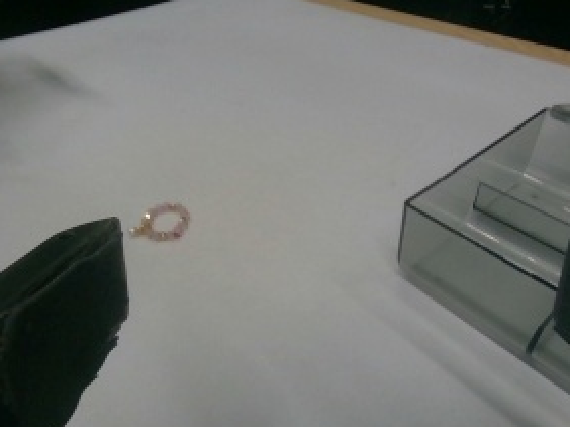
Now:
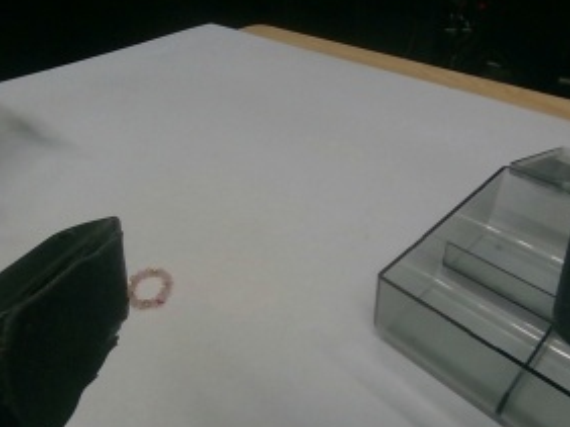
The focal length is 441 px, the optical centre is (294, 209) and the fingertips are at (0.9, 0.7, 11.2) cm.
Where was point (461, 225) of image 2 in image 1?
[497, 167]
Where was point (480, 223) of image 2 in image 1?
[516, 171]
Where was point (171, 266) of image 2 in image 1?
[189, 203]
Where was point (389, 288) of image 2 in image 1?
[417, 216]
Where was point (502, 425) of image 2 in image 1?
[531, 367]
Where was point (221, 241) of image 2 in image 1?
[241, 181]
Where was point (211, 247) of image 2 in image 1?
[230, 187]
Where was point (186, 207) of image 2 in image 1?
[207, 149]
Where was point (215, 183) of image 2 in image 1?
[237, 128]
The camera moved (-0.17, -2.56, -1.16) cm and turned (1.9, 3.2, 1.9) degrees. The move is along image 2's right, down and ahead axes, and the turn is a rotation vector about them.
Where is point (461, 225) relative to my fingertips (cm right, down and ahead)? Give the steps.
Match in image 1: (497, 167)
Lens distortion: small
Without the rotation = (497, 167) rotated by (-1.9, -3.2, -1.9) degrees = (466, 176)
Parallax in y = 176 - 225 = -49 px
Pixels from centre = 176 - 209 = -33 px
Depth = (focal length * move down - pixels from centre * move ahead) / parallax = (441 * (-2.56) - (-33) * (-1.16)) / (-49) = (-1128.96 - 38.28) / (-49) = -1167.24 / (-49) = 23.8 cm
Right of the camera = (x - centre x) * depth / focal length = (461 - 294) * 23.8 / 441 = 9.0 cm
Down from the camera = (y - centre y) * depth / focal length = (225 - 209) * 23.8 / 441 = 0.9 cm
From the fingertips = (right, down, depth) - fingertips = (9.0, 0.9, 23.8) - (0.9, 0.7, 11.2) = (8.1, 0.2, 12.6) cm
Is that point where the fingertips would close? no
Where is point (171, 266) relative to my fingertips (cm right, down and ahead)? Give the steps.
Match in image 1: (189, 203)
Lens distortion: small
Without the rotation = (189, 203) rotated by (-1.9, -3.2, -1.9) degrees = (163, 222)
Parallax in y = 222 - 266 = -44 px
Pixels from centre = 222 - 209 = 13 px
Depth = (focal length * move down - pixels from centre * move ahead) / parallax = (441 * (-2.56) - 13 * (-1.16)) / (-44) = (-1128.96 - (-15.08)) / (-44) = -1113.88 / (-44) = 25.3 cm
Right of the camera = (x - centre x) * depth / focal length = (171 - 294) * 25.3 / 441 = -7.1 cm
Down from the camera = (y - centre y) * depth / focal length = (266 - 209) * 25.3 / 441 = 3.3 cm
From the fingertips = (right, down, depth) - fingertips = (-7.1, 3.3, 25.3) - (0.9, 0.7, 11.2) = (-8.0, 2.6, 14.1) cm
Is that point where the fingertips would close? no
